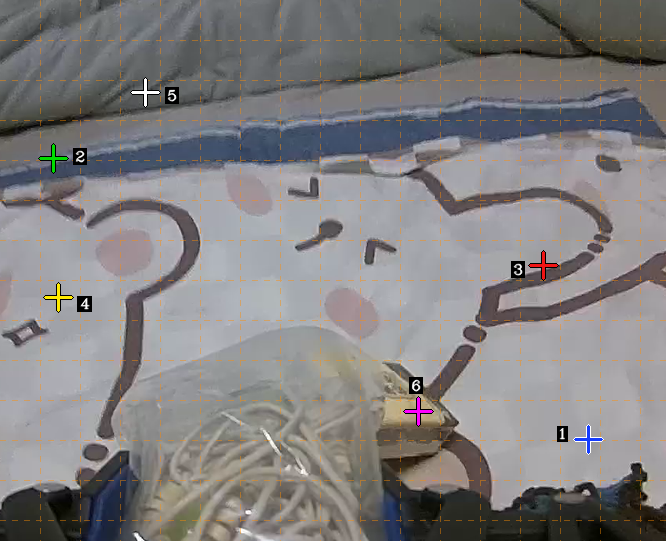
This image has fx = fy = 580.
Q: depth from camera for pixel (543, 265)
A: 37.8 centimeters
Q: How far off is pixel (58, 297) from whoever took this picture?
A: 37.5 centimeters
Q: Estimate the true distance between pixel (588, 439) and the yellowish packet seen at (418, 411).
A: 10.1 centimeters
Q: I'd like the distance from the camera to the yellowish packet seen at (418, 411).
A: 27.1 centimeters
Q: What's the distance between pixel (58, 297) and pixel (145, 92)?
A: 30.7 centimeters
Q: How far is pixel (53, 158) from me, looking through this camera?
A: 53.9 centimeters
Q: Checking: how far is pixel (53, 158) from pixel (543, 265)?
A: 46.6 centimeters
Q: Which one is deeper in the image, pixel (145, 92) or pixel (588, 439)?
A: pixel (145, 92)
